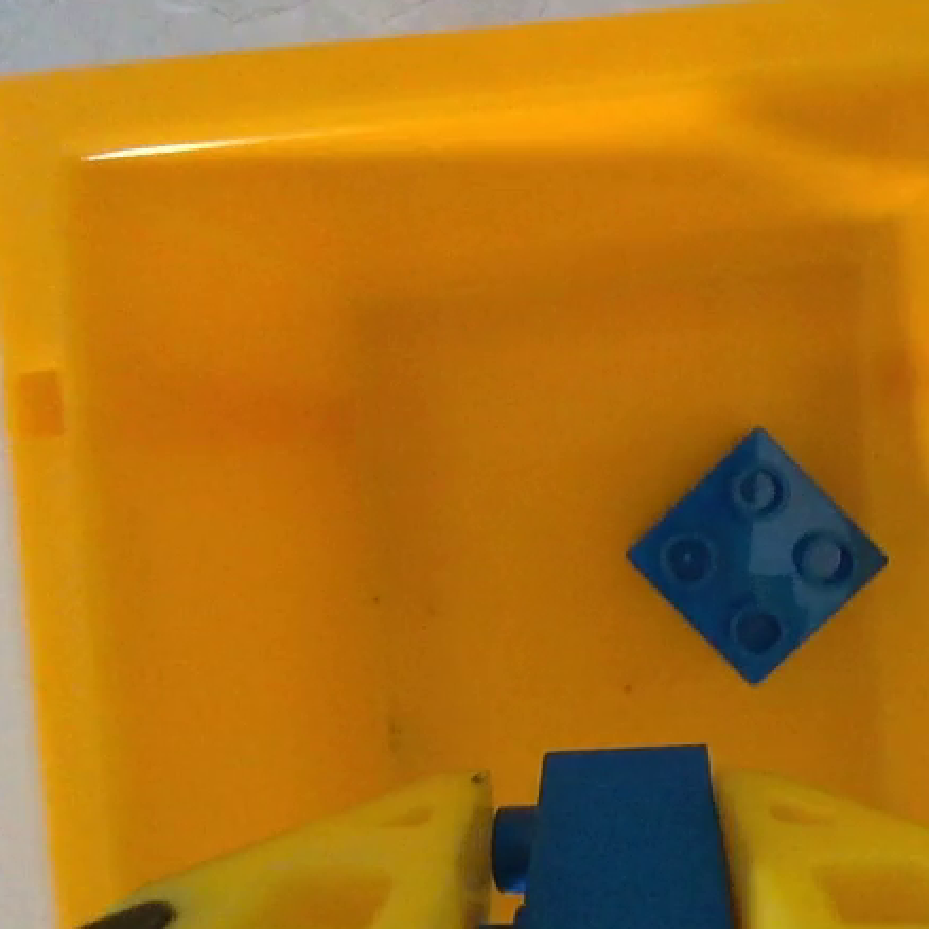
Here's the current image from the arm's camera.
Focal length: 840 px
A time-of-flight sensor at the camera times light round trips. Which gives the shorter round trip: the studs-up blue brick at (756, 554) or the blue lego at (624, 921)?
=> The blue lego.
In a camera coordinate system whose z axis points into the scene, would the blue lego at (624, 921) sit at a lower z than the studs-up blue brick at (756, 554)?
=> Yes.
